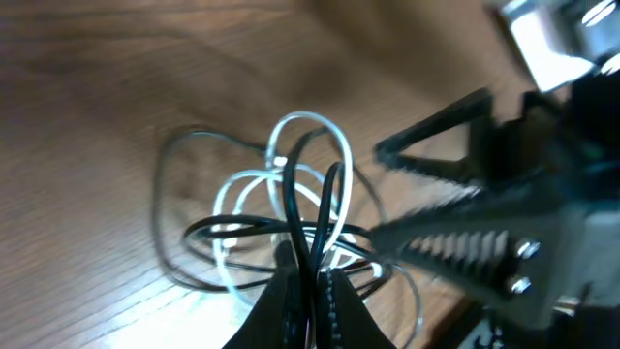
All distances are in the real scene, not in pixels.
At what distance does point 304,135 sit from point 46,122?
18.9 cm

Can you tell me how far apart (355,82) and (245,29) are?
0.119 metres

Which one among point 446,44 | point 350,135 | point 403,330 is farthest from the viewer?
point 446,44

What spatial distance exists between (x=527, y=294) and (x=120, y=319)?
0.244 meters

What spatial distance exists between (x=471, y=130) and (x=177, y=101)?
0.695ft

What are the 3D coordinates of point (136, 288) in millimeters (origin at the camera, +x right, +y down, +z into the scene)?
(-126, 81, 222)

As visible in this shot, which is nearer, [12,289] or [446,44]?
[12,289]

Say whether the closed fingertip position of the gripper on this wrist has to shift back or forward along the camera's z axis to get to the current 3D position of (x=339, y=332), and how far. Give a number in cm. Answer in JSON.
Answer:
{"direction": "back", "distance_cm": 3.4}

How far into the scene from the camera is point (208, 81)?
25.3cm

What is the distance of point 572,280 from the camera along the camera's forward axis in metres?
0.112

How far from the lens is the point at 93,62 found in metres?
0.216

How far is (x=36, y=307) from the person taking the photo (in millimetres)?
196

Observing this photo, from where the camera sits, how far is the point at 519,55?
0.126 m

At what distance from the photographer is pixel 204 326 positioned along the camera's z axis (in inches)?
9.57

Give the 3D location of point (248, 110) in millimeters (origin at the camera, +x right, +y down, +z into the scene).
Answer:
(-55, -55, 268)

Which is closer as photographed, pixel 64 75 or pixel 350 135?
pixel 64 75

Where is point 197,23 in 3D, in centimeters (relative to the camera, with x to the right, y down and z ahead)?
(-9.3, -12.1, 25.1)

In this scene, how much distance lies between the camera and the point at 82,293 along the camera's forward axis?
20.7 cm

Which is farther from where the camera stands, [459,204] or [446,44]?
[446,44]

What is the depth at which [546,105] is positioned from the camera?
6.37 inches

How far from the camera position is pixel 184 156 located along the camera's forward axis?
0.242 metres

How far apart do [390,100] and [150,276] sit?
28.3 centimetres

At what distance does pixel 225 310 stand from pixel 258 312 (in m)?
0.209

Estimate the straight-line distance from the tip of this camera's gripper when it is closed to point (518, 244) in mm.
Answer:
82

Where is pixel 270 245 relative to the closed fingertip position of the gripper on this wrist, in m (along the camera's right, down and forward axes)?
(-0.035, 0.027, 0.177)

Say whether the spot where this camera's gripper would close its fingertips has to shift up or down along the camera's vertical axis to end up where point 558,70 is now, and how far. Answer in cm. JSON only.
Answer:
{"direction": "up", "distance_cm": 7.4}

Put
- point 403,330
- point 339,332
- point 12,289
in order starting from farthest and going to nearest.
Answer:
point 403,330 > point 12,289 > point 339,332
